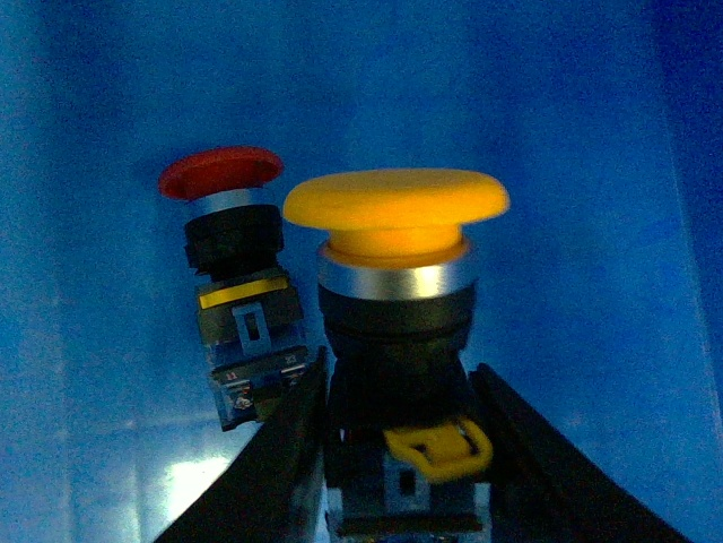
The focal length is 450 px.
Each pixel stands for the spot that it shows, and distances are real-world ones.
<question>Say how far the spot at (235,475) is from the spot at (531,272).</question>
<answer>roughly 5.7 inches</answer>
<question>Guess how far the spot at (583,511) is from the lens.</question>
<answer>roughly 2.4 inches</answer>
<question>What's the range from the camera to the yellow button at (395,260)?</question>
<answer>roughly 3.1 inches</answer>
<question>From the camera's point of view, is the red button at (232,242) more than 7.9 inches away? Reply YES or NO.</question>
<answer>NO</answer>
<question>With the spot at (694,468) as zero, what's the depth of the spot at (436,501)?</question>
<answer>roughly -3.7 inches</answer>
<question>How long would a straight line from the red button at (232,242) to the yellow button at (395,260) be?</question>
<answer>roughly 3.0 inches</answer>
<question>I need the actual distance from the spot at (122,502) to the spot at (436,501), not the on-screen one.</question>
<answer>roughly 4.7 inches</answer>
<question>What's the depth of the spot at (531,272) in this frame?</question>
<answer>roughly 7.0 inches</answer>
